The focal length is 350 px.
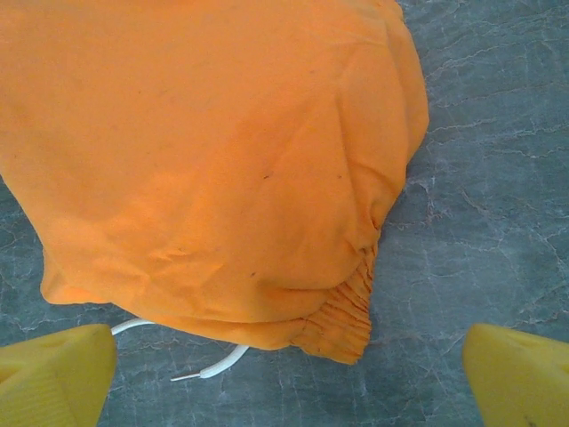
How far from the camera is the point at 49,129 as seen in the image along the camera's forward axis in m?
0.198

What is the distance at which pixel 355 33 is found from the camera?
0.175 m

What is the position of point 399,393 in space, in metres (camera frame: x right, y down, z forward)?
(0.058, 0.096, 0.181)

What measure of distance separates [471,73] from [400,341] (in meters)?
0.181

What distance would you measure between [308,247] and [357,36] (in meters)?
0.110

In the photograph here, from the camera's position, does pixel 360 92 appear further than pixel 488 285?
No

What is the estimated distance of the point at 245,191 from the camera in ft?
0.482

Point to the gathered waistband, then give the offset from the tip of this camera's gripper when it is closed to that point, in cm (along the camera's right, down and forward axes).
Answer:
[342,320], offset (2.6, 1.8, 7.3)

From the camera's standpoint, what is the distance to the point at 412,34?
252mm

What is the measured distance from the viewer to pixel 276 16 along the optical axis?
198 millimetres

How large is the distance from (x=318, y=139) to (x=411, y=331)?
0.118 m

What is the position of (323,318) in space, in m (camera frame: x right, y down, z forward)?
(0.016, 0.050, 0.161)

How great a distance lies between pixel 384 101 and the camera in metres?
0.164

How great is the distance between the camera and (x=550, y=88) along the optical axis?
0.721 ft

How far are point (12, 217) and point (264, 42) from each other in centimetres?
23.4

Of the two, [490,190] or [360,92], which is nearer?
[360,92]

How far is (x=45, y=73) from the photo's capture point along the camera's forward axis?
224mm

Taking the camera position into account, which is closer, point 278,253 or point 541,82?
point 278,253
